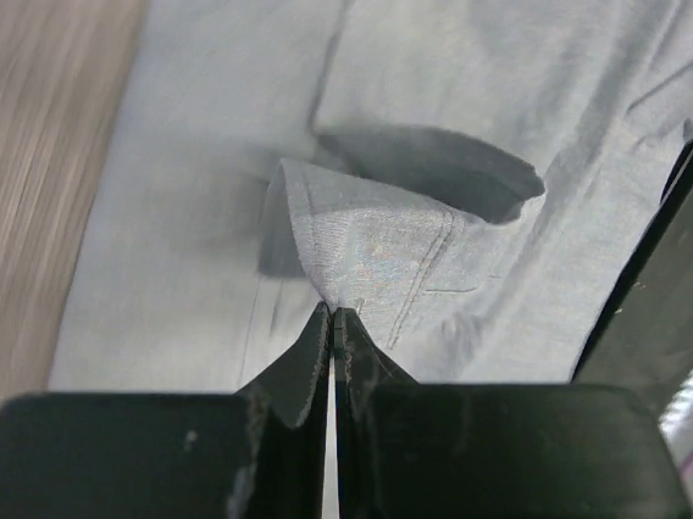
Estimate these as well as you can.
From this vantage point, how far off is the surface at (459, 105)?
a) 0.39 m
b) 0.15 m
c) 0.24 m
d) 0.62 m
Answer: c)
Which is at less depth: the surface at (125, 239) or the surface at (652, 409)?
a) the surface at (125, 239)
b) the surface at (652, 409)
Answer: a)
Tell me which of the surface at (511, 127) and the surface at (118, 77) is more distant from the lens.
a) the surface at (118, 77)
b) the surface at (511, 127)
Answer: b)
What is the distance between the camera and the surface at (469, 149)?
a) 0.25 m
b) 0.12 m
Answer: a)
